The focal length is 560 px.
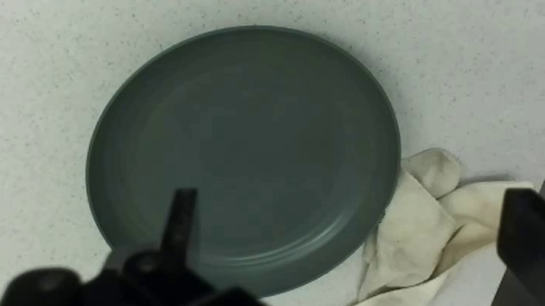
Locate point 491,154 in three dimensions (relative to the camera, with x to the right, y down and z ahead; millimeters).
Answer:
(198, 1, 521)

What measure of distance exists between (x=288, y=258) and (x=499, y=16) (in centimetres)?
27.2

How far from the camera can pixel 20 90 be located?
0.409m

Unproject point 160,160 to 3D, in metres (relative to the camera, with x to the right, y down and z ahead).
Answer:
(-0.092, 0.006, 0.455)

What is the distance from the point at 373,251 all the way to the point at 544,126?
190mm

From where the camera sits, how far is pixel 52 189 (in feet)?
1.494

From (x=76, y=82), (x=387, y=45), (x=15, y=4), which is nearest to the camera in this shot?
(x=15, y=4)

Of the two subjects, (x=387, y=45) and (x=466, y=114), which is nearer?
(x=387, y=45)

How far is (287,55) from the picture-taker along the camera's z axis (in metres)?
0.428

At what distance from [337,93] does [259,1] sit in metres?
0.097

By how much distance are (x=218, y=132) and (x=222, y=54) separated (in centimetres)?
6.8

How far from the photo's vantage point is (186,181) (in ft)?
1.537

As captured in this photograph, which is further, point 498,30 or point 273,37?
point 498,30

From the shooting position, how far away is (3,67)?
39.9 cm

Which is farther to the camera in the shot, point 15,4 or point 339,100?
point 339,100

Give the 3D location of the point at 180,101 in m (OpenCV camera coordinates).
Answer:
(-0.073, -0.040, 0.434)

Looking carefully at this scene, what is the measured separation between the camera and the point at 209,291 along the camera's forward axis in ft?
0.342

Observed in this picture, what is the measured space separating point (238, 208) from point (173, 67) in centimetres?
14.5

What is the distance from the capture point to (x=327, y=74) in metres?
0.441

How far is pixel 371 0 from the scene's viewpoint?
42.9cm

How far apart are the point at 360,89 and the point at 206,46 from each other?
12.8 centimetres

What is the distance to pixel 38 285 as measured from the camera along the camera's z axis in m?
0.104

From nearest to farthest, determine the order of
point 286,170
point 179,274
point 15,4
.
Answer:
point 179,274, point 15,4, point 286,170
